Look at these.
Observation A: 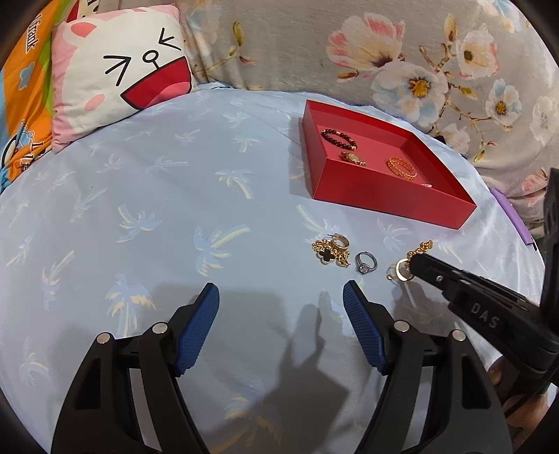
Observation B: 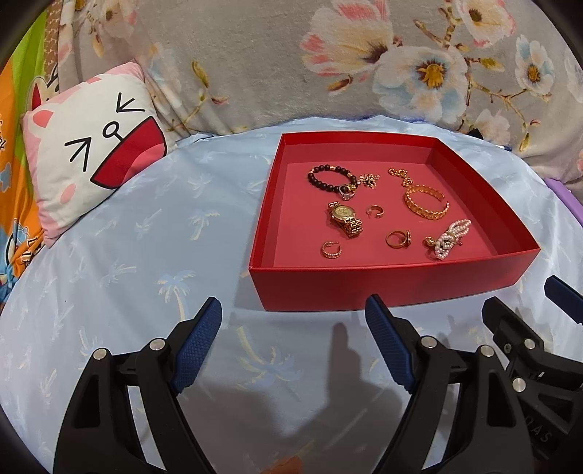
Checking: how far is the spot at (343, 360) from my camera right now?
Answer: 0.121 metres
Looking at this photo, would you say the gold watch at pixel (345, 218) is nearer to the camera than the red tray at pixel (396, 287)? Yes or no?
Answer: no
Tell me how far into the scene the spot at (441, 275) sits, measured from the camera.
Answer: 0.117 metres
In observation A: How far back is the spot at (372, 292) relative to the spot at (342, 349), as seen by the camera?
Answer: 0.033 metres
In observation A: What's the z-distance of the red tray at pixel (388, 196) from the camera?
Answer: 0.206 metres
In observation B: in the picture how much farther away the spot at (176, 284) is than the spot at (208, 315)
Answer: 0.081 metres
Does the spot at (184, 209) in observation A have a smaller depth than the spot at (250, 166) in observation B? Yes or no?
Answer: yes
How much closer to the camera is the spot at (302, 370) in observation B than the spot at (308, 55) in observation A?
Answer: 0.276 metres
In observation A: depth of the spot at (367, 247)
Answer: 0.184 metres
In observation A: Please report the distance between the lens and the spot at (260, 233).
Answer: 0.173 metres
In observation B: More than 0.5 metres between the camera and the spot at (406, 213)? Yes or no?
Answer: no
